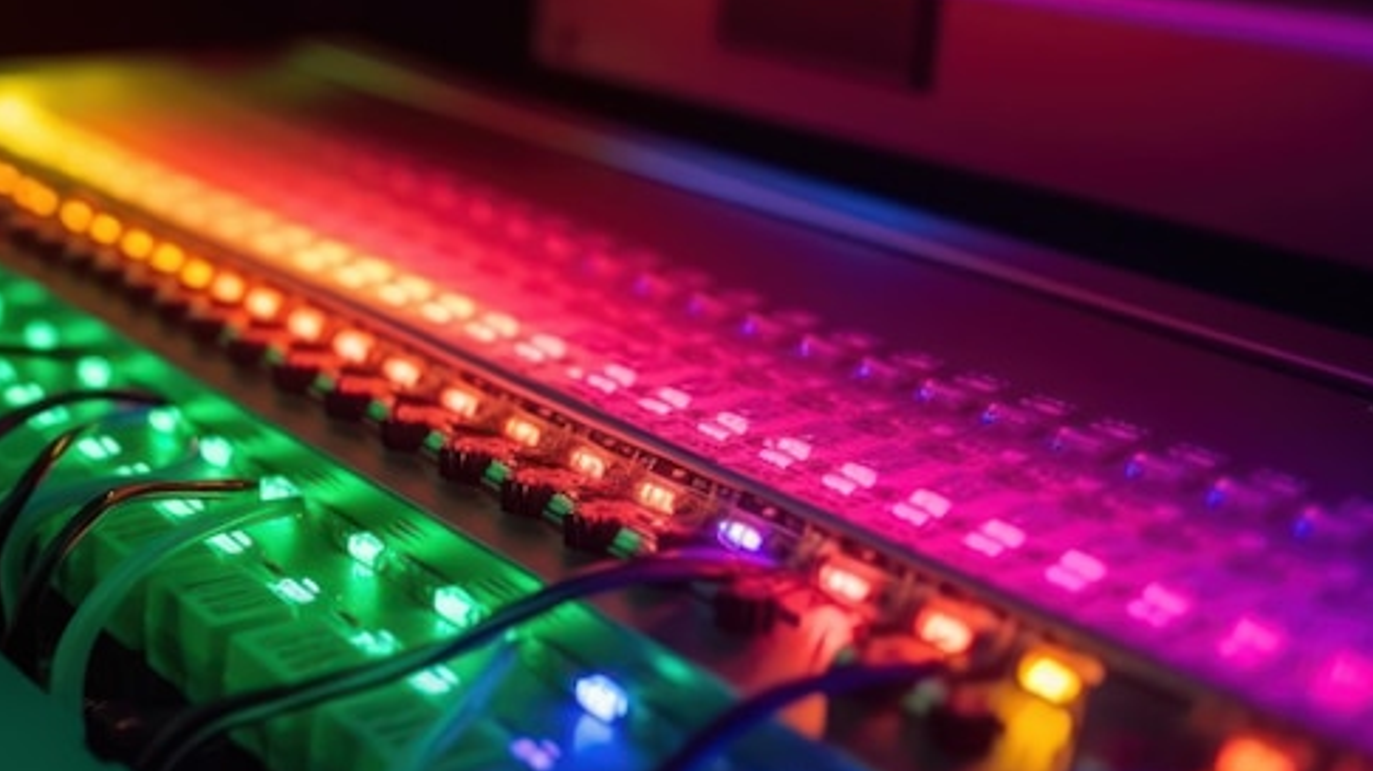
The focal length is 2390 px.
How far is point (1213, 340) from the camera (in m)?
0.308
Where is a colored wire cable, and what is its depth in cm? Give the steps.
Location: (422, 659)
Endpoints: (139, 755), (750, 563)
Size in the image = √((750 − 139)² + (755 − 563)²) = 640 px
True size ≈ 6.4 cm
Depth = focal length × true size / size in the image = 2390 × 6.4 / 640 = 23.9 cm
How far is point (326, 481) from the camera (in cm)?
27.7
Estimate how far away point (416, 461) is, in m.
0.273
